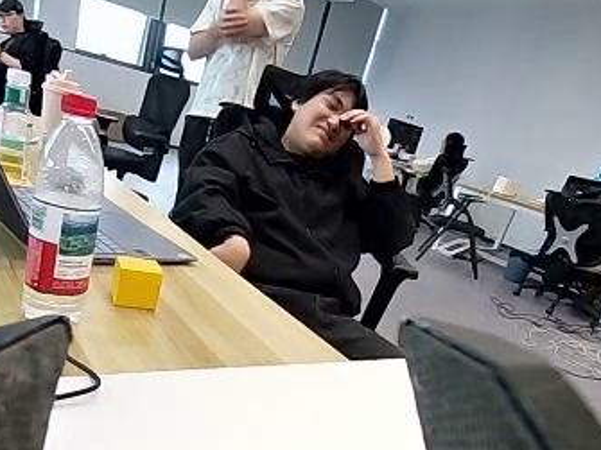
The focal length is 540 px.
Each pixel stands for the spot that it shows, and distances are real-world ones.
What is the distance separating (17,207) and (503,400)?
690 mm

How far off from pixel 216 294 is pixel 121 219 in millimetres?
292

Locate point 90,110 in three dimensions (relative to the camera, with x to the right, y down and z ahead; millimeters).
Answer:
(-197, -108, 501)

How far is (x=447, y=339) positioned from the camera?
84 millimetres

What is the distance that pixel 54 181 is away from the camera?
1.604ft

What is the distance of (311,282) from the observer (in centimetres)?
122.7

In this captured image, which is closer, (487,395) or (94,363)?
(487,395)

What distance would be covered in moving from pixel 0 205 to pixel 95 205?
0.918 feet

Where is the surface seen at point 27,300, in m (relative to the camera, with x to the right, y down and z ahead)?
(-0.273, 0.075, 0.509)

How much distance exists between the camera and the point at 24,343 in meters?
0.075

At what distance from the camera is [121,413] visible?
0.389 meters

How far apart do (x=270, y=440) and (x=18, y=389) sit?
1.234ft

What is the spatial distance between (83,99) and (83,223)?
0.378 feet

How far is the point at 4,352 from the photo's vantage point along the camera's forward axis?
6.9 cm

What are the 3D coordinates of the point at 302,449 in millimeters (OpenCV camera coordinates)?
(2, 179, 422)

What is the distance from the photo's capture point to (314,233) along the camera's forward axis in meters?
1.318

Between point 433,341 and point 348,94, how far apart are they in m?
1.325

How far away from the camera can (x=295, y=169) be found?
1.379 metres

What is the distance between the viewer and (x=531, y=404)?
0.067m
